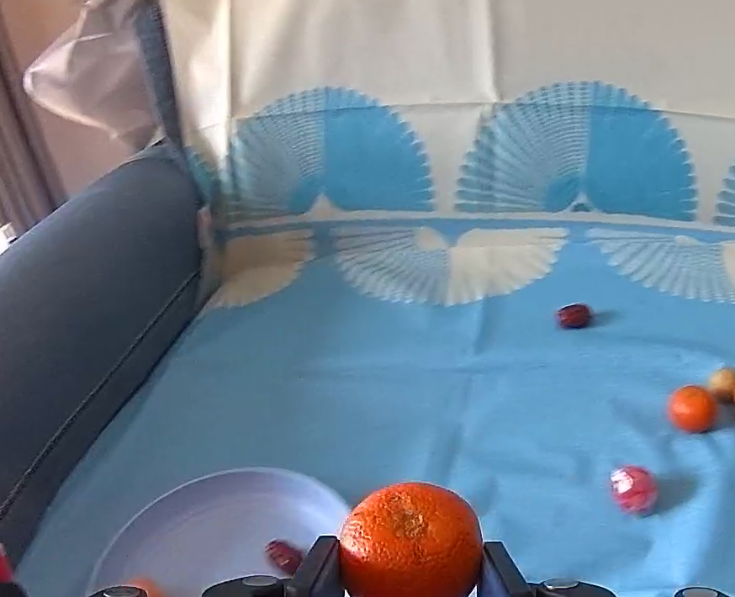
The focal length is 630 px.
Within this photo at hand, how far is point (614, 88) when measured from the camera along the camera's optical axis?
2.052 feet

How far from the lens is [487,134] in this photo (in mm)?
684

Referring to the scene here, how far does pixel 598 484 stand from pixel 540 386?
4.60 inches

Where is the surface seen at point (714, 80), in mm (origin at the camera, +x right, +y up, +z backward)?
(368, 255, -588)

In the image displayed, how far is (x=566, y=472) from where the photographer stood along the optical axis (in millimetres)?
418

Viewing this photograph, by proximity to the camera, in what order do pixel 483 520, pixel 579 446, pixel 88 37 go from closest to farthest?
pixel 483 520 → pixel 579 446 → pixel 88 37

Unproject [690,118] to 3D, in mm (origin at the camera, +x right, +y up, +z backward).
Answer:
(346, 212, -610)

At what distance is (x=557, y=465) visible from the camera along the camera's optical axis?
1.398 ft

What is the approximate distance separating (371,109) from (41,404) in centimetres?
46.8

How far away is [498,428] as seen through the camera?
47.2 cm

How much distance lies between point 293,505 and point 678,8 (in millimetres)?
622

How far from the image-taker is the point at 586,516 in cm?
37.9

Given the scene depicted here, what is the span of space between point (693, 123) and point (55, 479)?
0.733 metres

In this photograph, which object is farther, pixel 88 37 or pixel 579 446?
pixel 88 37

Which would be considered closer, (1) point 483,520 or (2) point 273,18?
(1) point 483,520

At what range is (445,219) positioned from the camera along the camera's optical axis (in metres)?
0.733

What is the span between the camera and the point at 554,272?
0.637 metres

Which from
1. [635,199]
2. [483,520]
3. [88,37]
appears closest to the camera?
[483,520]

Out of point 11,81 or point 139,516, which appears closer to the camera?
point 139,516

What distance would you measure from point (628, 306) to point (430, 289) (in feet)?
0.672

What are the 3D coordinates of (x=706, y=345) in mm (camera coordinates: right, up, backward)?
(296, -32, -496)

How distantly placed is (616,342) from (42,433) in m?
0.514

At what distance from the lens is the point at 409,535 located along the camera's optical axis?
0.411 ft
